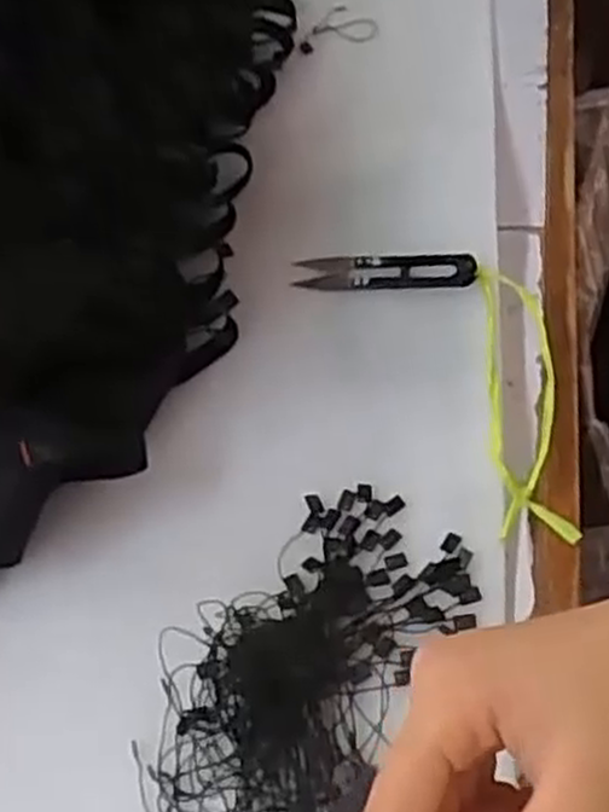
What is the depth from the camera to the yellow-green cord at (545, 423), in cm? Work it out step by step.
Edge pixels: (506, 275), (541, 527)
Real size across the line of sight ≈ 13.0 cm
Size in pixels = sqrt((541 - 506)^2 + (527 - 275)^2) = 254 px
Focal length ≈ 970 px
Depth = focal length * real size / size in pixels = 970 * 13.0 / 254 = 49.6 cm
